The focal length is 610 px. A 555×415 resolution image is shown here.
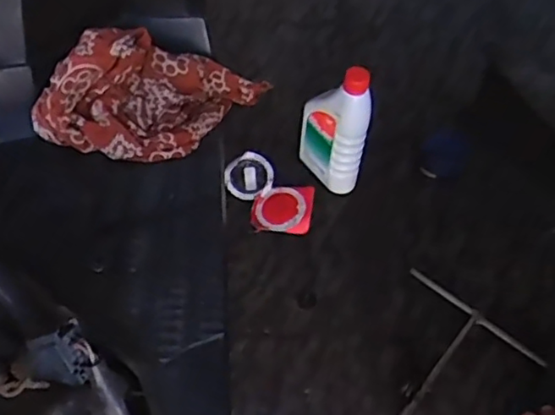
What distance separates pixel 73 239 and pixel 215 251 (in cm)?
9.8

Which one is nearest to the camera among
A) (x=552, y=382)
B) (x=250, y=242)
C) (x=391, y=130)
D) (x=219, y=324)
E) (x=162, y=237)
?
(x=219, y=324)

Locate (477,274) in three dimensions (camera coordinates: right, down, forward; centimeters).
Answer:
(25.1, 8.4, 76.2)

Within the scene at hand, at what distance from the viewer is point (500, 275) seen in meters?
0.76

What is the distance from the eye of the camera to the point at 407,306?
0.73 meters

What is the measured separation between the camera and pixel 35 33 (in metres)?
0.59

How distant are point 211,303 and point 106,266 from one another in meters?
0.08

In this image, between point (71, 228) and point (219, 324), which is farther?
point (71, 228)

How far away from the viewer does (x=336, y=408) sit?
67.0cm

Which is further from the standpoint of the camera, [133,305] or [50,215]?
[50,215]

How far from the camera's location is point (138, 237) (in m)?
0.43

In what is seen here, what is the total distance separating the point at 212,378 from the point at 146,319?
0.06 m

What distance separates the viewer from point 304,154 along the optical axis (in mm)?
833

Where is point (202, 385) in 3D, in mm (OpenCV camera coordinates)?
(-41, 98, 339)

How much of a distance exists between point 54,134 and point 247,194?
1.170 ft

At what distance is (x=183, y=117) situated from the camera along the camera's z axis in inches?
20.61

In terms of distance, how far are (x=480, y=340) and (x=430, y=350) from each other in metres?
0.06

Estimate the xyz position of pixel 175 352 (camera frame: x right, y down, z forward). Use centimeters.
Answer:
(-5.8, 8.2, 35.1)

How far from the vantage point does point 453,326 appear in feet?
2.37

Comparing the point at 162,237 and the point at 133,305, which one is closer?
the point at 133,305

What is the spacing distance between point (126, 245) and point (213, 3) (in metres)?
0.68

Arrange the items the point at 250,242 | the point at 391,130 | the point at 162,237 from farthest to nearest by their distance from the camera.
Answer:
the point at 391,130
the point at 250,242
the point at 162,237

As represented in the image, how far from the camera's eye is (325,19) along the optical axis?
40.52 inches
